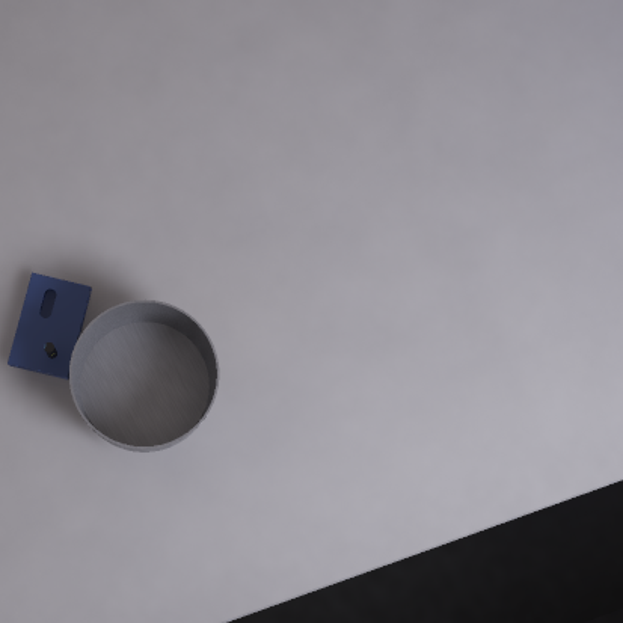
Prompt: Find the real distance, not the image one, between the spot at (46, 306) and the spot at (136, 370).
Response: 99 mm

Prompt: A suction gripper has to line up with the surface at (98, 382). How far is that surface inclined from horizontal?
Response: 0 degrees

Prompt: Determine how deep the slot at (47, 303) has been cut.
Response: 9 mm

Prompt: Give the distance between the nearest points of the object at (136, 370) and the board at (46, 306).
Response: 7 mm

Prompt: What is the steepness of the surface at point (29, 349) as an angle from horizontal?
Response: 0 degrees

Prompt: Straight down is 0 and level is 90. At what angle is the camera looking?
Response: 12 degrees

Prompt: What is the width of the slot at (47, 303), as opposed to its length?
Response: 11 mm

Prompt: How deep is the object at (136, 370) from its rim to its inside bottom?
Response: 78 mm

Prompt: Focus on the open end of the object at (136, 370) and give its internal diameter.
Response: 122 mm

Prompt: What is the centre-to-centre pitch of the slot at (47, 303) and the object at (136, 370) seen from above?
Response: 112 mm

